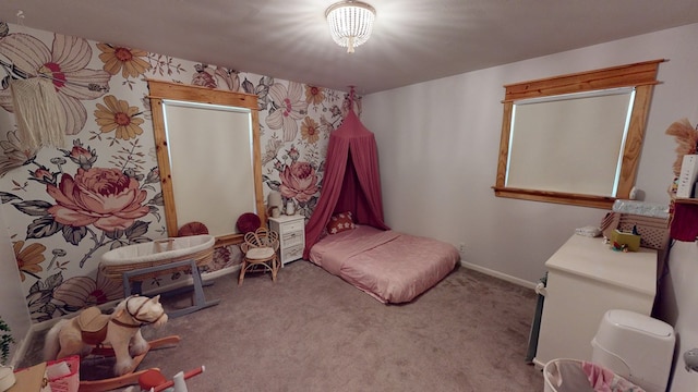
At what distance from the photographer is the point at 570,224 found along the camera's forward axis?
248cm

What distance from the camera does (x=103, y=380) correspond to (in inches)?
62.6

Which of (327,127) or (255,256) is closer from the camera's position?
(255,256)

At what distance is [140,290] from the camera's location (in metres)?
2.47

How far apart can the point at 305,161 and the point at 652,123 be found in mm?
3504

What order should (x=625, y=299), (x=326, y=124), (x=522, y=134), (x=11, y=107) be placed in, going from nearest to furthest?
1. (x=625, y=299)
2. (x=11, y=107)
3. (x=522, y=134)
4. (x=326, y=124)

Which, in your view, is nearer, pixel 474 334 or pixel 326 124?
pixel 474 334

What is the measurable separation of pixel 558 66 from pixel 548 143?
0.70m

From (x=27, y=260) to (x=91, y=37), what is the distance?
1876 mm

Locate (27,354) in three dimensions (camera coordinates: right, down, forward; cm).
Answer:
(-236, 117, 190)

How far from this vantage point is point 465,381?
167 cm

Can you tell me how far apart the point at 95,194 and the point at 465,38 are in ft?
11.2

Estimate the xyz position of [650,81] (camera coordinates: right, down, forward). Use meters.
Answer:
(2.36, -0.90, 2.02)

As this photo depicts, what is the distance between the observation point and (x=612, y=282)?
4.68ft

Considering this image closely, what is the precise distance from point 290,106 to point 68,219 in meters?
2.49

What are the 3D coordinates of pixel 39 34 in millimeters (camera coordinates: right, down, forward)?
(-2347, -1229, 1957)

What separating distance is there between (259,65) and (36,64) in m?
1.68

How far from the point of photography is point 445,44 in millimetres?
2172

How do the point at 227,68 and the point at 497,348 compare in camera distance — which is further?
the point at 227,68

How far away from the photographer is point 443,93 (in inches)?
127

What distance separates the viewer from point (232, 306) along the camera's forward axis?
8.09 feet

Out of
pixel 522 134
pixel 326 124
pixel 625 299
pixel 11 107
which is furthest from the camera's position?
pixel 326 124

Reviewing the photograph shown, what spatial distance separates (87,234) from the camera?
2.29m
